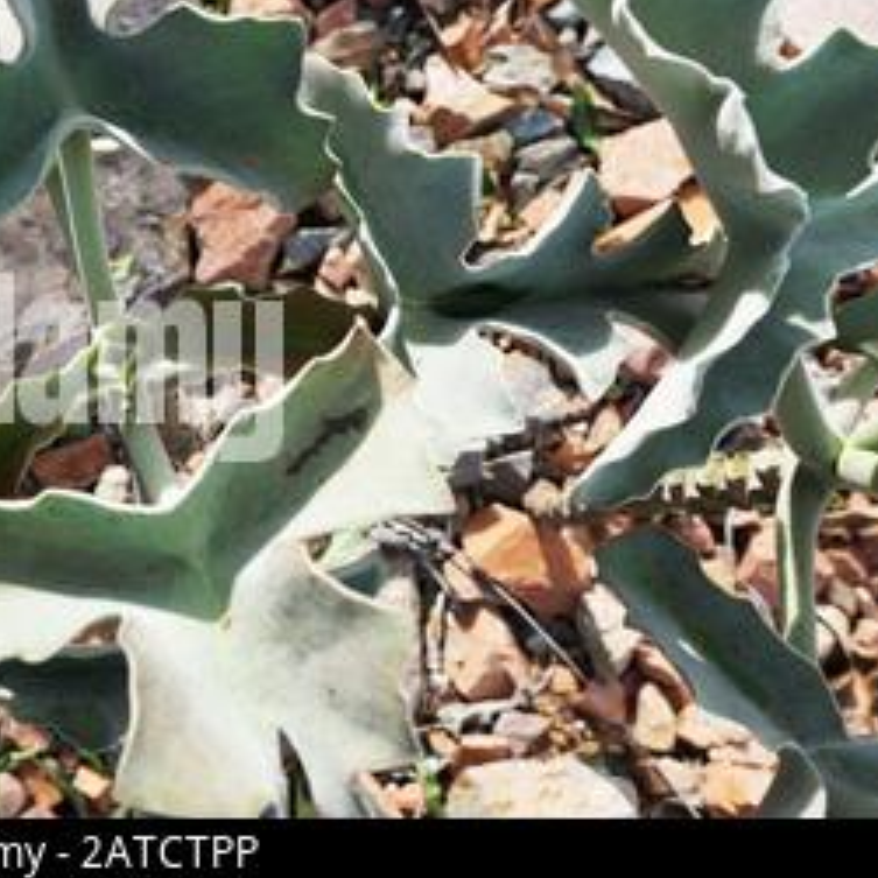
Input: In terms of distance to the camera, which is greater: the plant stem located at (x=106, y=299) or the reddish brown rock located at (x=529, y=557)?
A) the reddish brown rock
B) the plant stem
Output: A
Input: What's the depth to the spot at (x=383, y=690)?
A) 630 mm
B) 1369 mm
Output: A
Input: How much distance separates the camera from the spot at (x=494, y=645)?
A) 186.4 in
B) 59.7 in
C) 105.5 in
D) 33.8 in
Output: D
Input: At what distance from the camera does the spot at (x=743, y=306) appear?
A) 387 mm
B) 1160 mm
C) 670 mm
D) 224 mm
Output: C
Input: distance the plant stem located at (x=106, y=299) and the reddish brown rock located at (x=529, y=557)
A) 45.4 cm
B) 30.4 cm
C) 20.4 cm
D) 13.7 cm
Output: C
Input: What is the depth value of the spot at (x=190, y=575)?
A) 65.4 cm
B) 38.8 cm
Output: A
